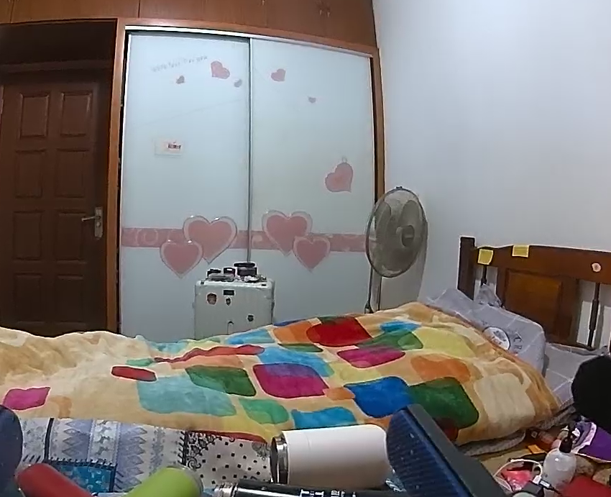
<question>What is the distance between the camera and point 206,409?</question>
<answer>Maybe 74 cm.</answer>
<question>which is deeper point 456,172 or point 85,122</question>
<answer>point 85,122</answer>
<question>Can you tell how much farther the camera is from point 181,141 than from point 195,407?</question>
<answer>That's about 150 cm.</answer>
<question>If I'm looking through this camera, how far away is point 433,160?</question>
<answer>That's 217 cm.</answer>
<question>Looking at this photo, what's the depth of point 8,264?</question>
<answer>Looks like 242 cm.</answer>
